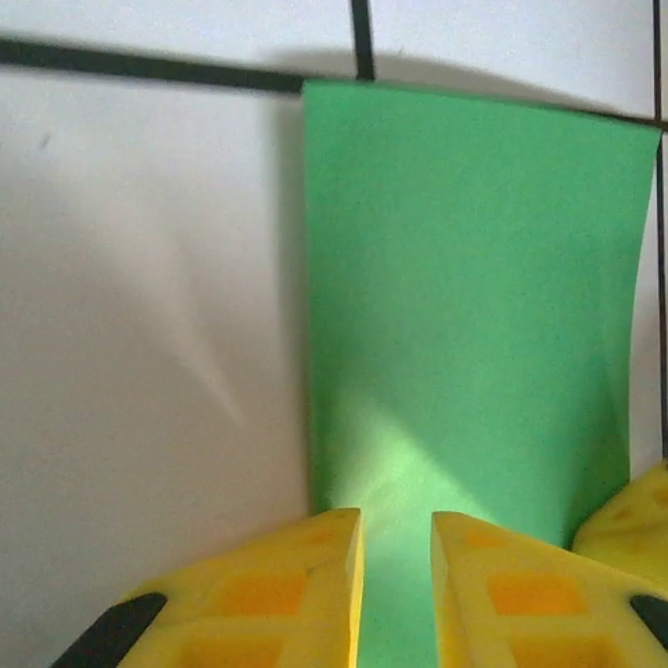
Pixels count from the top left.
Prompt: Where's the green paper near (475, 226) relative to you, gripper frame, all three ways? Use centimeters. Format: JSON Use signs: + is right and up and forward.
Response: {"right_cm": 1.6, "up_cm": 4.3, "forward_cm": 3.9}

